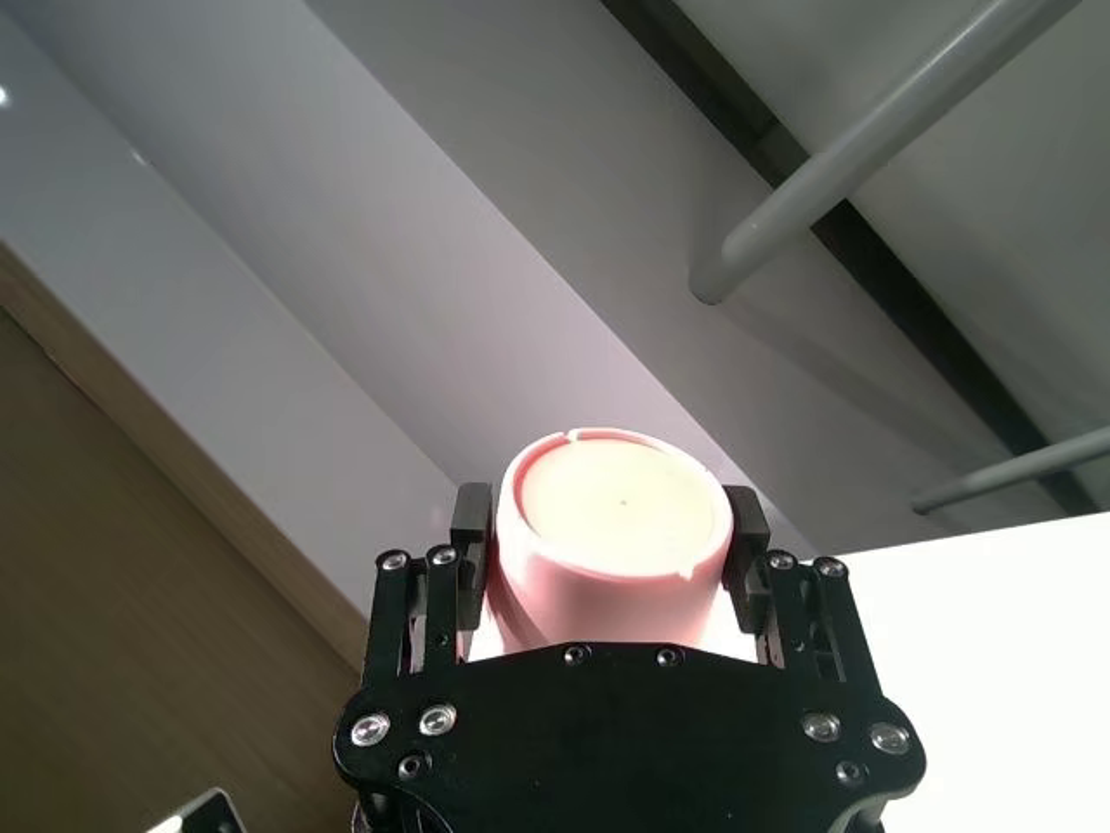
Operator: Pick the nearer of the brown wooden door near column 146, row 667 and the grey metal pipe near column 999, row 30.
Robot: the grey metal pipe
